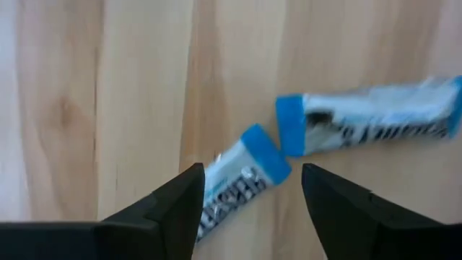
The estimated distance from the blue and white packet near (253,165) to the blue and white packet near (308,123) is 35 mm.
